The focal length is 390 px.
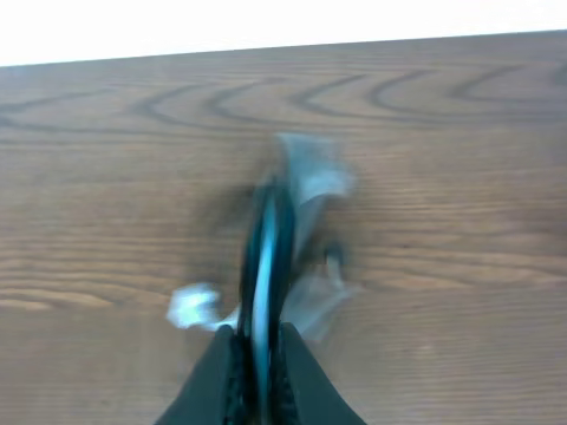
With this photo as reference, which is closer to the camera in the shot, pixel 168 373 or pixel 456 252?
pixel 168 373

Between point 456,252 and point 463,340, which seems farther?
point 456,252

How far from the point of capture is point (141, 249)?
38.1cm

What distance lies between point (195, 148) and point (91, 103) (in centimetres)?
15.9

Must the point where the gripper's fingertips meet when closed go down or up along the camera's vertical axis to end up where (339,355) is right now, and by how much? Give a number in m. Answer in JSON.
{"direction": "down", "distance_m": 0.092}

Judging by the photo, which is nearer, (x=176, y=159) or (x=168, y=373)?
(x=168, y=373)

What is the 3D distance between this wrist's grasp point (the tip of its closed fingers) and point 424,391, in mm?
290

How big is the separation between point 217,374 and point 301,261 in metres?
0.314

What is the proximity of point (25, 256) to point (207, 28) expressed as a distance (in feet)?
1.144

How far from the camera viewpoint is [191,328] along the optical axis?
34.7cm

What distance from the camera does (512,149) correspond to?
45.1 centimetres

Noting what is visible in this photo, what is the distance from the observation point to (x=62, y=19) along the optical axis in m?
0.459

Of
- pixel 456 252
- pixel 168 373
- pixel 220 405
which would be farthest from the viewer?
pixel 456 252

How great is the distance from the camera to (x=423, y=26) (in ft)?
1.703

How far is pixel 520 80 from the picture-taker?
501 mm

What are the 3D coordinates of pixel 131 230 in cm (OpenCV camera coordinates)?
(-15.9, 1.9, 39.1)

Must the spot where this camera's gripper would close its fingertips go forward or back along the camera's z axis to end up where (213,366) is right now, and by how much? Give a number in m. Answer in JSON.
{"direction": "back", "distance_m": 0.024}

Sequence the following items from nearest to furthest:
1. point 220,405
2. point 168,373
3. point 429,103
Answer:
point 220,405
point 168,373
point 429,103

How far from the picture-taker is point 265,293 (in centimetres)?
8.6

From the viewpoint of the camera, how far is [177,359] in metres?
0.334

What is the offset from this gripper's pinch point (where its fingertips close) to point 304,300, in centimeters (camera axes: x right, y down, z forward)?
(2.6, 4.9, 26.7)

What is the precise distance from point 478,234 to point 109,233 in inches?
14.91

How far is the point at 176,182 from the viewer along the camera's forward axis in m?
0.420

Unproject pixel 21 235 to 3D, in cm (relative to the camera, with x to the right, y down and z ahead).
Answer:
(-27.7, 2.5, 38.5)

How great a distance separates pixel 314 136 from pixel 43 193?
12.45 inches

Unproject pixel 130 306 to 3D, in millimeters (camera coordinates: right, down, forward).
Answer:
(-146, 89, 354)

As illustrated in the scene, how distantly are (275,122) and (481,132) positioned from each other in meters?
0.240
